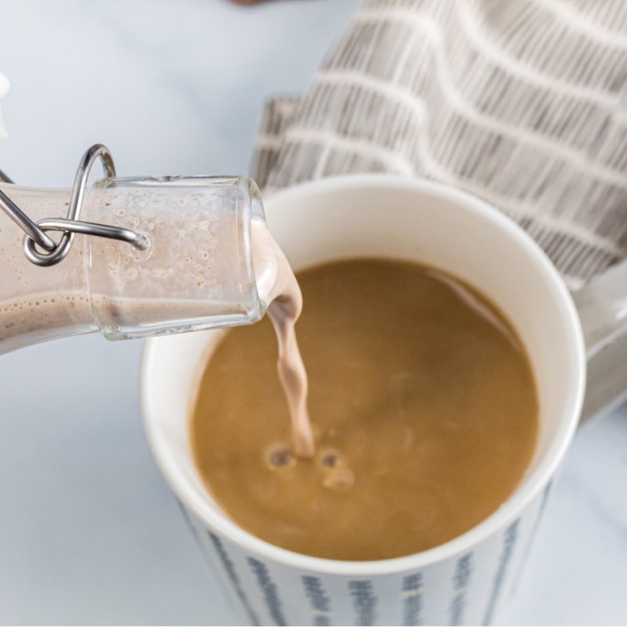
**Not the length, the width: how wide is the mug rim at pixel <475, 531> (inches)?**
3.4 inches.

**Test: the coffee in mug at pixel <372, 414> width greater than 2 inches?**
Yes.

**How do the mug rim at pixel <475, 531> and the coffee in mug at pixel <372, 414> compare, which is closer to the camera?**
The mug rim.

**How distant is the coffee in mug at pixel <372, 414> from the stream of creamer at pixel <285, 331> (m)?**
0.037 metres.

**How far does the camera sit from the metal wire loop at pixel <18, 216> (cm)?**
27.0 centimetres.

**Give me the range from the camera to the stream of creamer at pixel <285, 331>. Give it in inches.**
13.0 inches.

